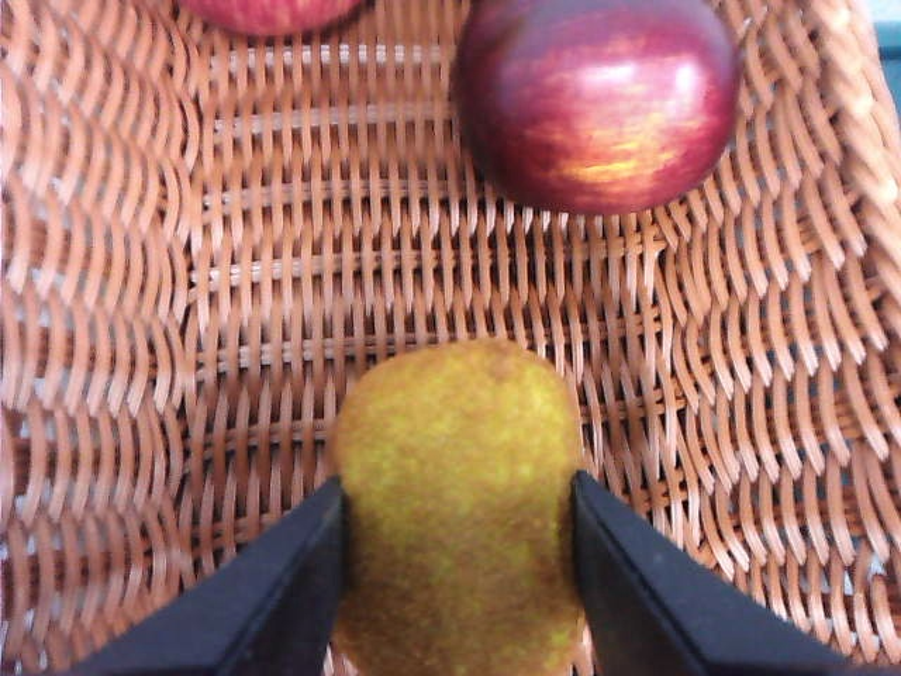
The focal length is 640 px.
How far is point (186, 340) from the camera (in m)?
0.165
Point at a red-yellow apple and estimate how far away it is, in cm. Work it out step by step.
Pixel: (600, 97)
Edge pixels: (458, 107), (736, 107)
Apparent size = 736 − 458 = 278 px
Actual size ≈ 6.4 cm
Depth = focal length × actual size / apparent size = 640 × 6.4 / 278 = 14.7 cm
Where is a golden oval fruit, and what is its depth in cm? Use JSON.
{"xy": [459, 492], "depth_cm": 10.8}
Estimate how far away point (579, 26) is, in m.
0.135
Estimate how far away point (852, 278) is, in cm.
13.6
